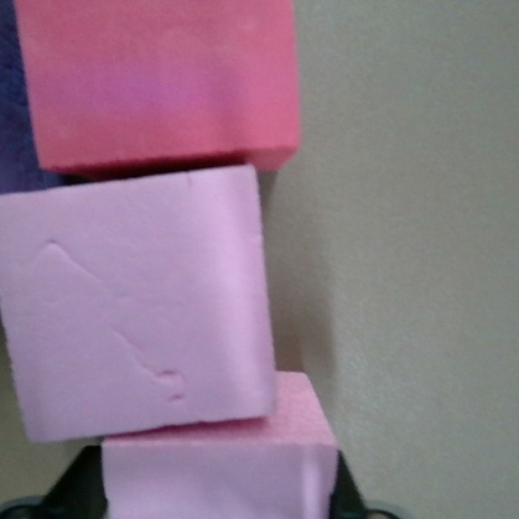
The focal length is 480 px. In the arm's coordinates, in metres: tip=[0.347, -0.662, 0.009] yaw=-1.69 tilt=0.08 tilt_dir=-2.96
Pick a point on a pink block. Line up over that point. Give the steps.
Pink block: pixel (214, 508)
Going straight down, the gripper lands at: (212, 484)
Error right in the image ≈ 0.002 m
Error up in the image ≈ 0.013 m (measured parallel to the ground, though from here the point appears below the landing spot)
Image right, in the arm's axes = (cos(yaw), sin(yaw)) = (cos(-1.69), sin(-1.69)) = (-0.119, -0.993)
Image up, in the arm's axes = (-sin(yaw), cos(yaw)) = (0.993, -0.119)
Move = error right × image right + error up × image up = 0.002 × (-0.119, -0.993) + 0.013 × (0.993, -0.119) = (0.013, -0.004) m
New position = tip + move = (0.347, -0.662) + (0.013, -0.004) = (0.360, -0.666) m
Distance to move = √(0.013² + (-0.004)²) = 0.014 m
Lined up to begin with (within 0.02 m)? 0.014 < 0.02, so yes
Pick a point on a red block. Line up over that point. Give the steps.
Red block: pixel (152, 79)
Going straight down, the gripper lands at: (212, 484)
Error right in the image ≈ -0.007 m
Error up in the image ≈ 0.119 m
Image right, in the arm's axes = (cos(yaw), sin(yaw)) = (cos(-1.69), sin(-1.69)) = (-0.119, -0.993)
Image up, in the arm's axes = (-sin(yaw), cos(yaw)) = (0.993, -0.119)
Move = error right × image right + error up × image up = -0.007 × (-0.119, -0.993) + 0.119 × (0.993, -0.119) = (0.119, -0.007) m
New position = tip + move = (0.347, -0.662) + (0.119, -0.007) = (0.466, -0.669) m
Distance to move = √(0.119² + (-0.007)²) = 0.119 m
Lined up to begin with (within 0.02 m)? 0.119 ≥ 0.02, so no
